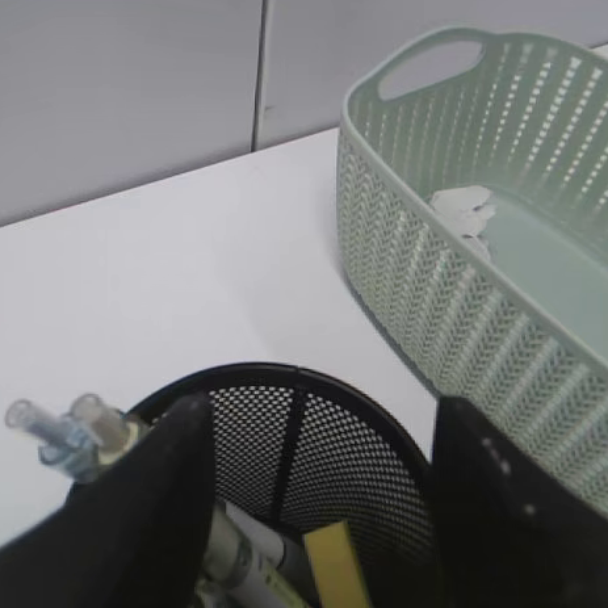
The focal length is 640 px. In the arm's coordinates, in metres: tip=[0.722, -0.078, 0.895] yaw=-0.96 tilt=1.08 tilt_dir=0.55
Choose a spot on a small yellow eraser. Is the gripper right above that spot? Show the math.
Small yellow eraser: pixel (339, 578)
Going straight down, the gripper lands at: (287, 544)
Offset right in the image ~ 0.015 m
Offset up in the image ~ -0.005 m
Image right, in the arm's axes = (cos(yaw), sin(yaw)) = (cos(-0.96), sin(-0.96)) = (0.574, -0.819)
Image up, in the arm's axes = (-sin(yaw), cos(yaw)) = (0.819, 0.574)
Move = offset right * image right + offset up * image up = 0.015 * (0.574, -0.819) + (-0.005) * (0.819, 0.574) = (0.005, -0.015) m
Goal = tip + move = (0.722, -0.078) + (0.005, -0.015) = (0.727, -0.093) m
Distance to move = sqrt(0.005**2 + (-0.015)**2) = 0.016 m
Lined up (within 0.02 m)? 0.016 < 0.02, so yes
